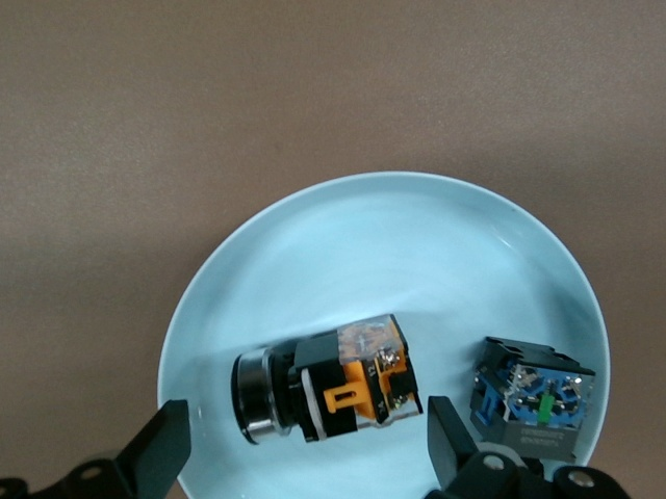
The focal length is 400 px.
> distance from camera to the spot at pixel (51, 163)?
about 160 millimetres
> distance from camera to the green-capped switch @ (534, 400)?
about 156 millimetres
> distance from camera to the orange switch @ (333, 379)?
about 144 millimetres
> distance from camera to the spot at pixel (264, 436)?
about 150 millimetres
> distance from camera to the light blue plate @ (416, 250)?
about 171 millimetres
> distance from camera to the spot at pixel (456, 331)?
about 179 millimetres
